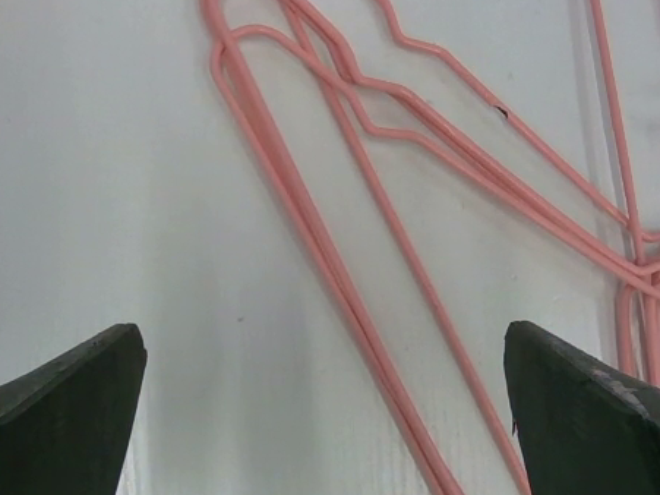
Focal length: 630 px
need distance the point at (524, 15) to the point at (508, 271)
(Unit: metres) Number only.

0.129

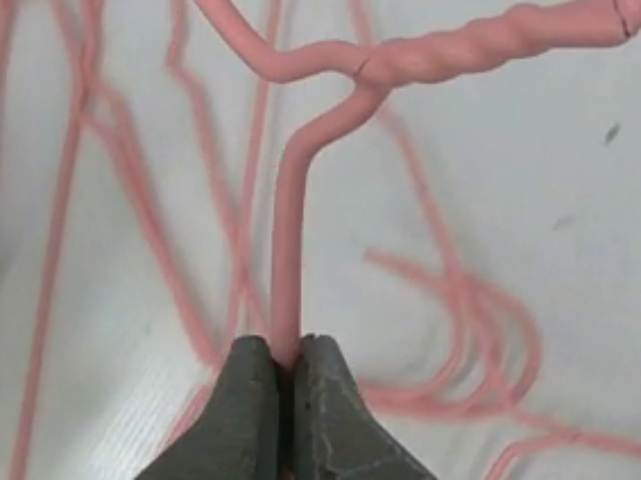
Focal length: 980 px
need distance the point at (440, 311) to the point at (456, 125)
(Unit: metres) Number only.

0.081

